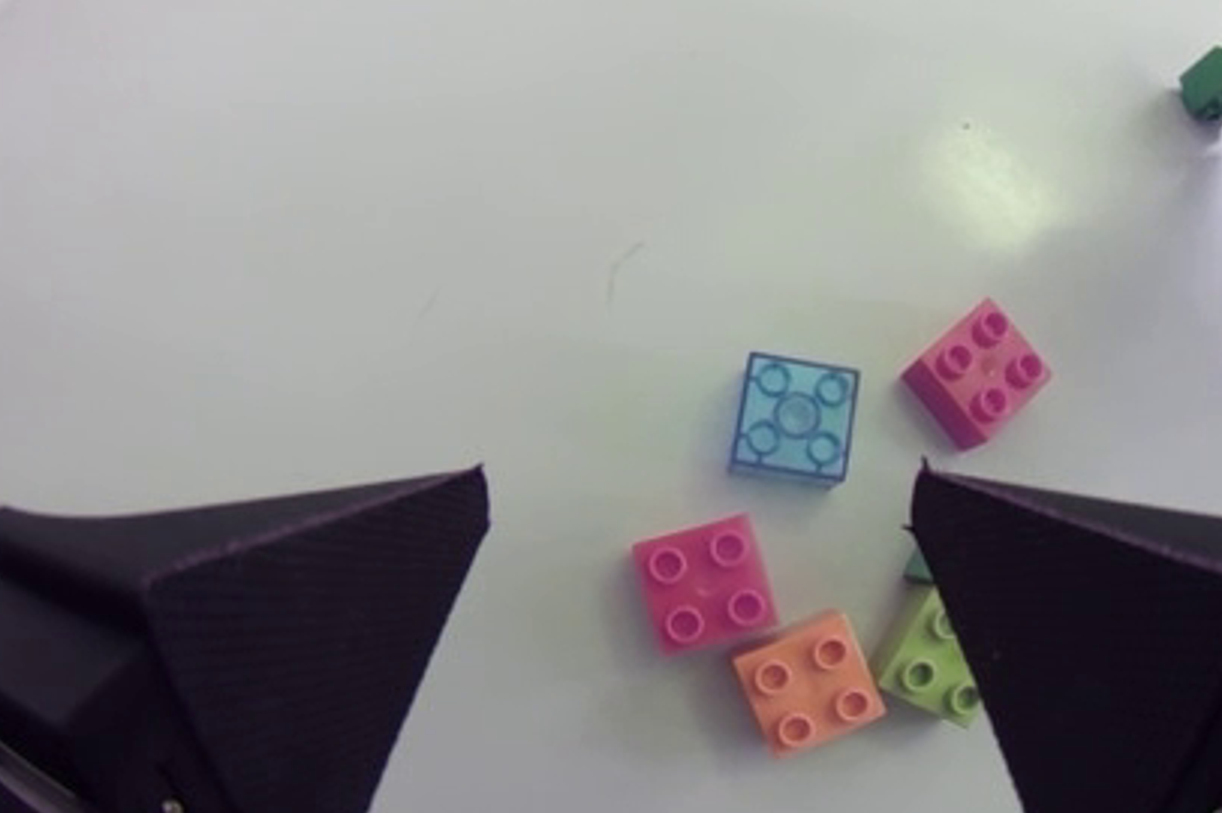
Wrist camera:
1. Sliding the pink small brick located at (x=702, y=570) toward the green brick located at (x=922, y=672)? Push it left or right, as the camera sees it? Answer in JSON.
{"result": "right"}
2. If the green brick located at (x=922, y=672) were slid sideways to the nearer side edge of the photo, which edge would it reach, left or right? Answer in JSON.
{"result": "right"}
3. If the camera had to face the orange brick located at (x=808, y=688) squarely, which way would it rotate, left or right? Answer in JSON.
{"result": "right"}
